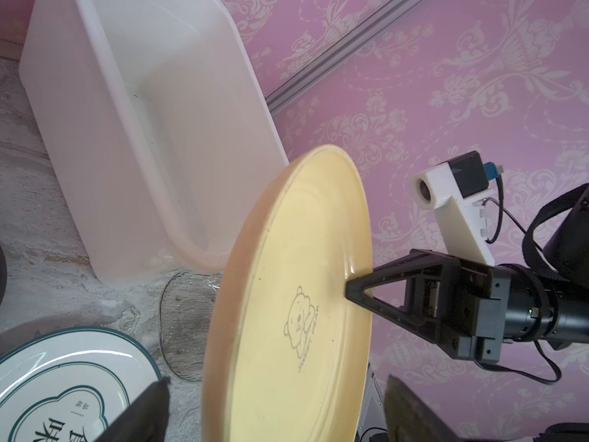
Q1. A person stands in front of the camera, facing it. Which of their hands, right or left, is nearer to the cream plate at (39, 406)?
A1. right

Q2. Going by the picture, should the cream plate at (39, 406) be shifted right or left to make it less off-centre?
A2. right

